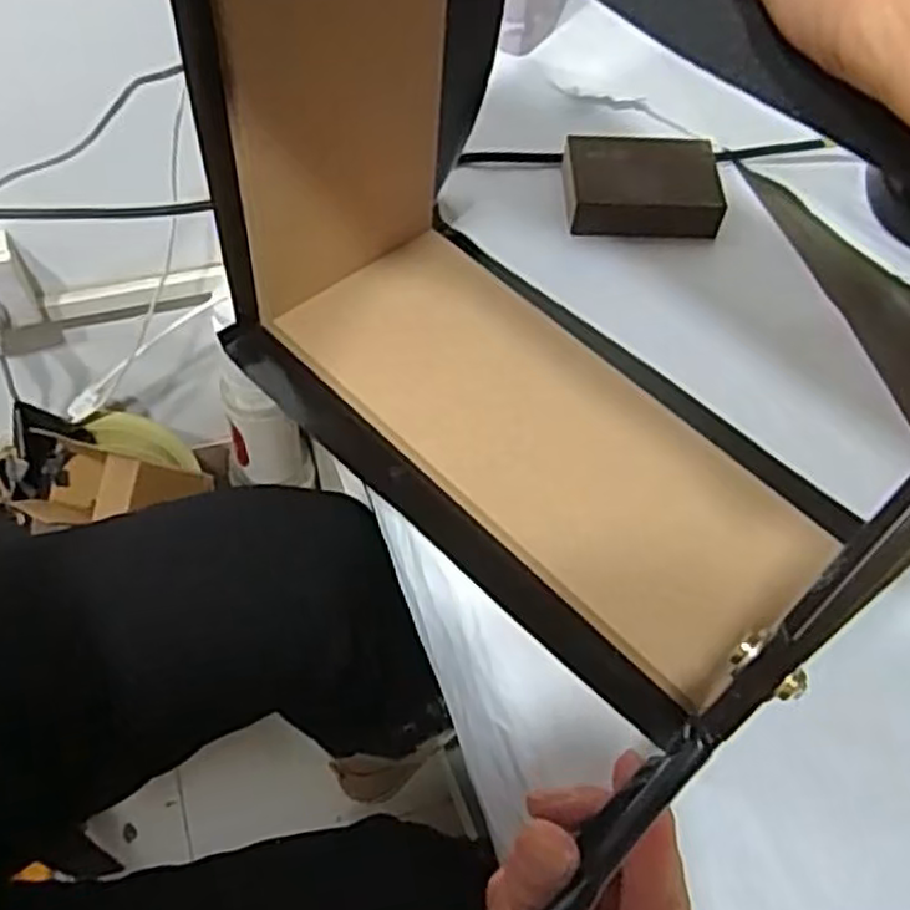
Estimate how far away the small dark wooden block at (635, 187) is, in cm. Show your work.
Edges: (565, 185), (724, 191)
True span ≈ 10.5 cm
Apparent span = √((724 - 565)² + (191 - 185)²) = 159 px
Focal length ≈ 890 px
Depth = focal length × true span / apparent span = 890 × 10.5 / 159 = 58.8 cm
